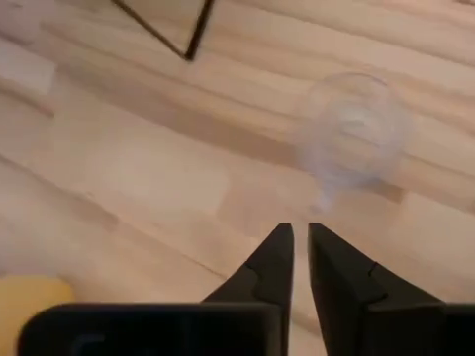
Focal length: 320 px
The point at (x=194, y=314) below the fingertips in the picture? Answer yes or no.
Yes.
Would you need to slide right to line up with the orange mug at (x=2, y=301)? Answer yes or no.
No
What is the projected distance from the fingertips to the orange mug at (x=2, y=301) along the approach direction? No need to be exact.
I'd say 5 inches.
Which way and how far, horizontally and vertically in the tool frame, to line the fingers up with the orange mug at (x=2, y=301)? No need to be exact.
Move 10 inches to the left and 6 inches down.
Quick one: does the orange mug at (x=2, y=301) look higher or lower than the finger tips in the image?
In the image, the orange mug at (x=2, y=301) appears lower than the finger tips.
